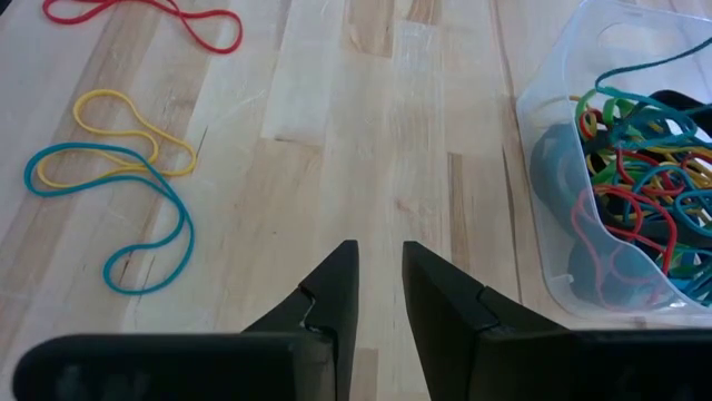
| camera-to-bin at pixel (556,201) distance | 23.7 cm |
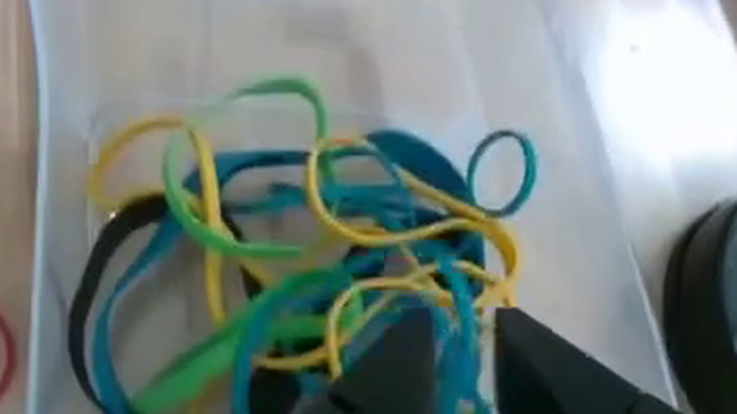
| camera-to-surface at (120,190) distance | 21.8 cm |
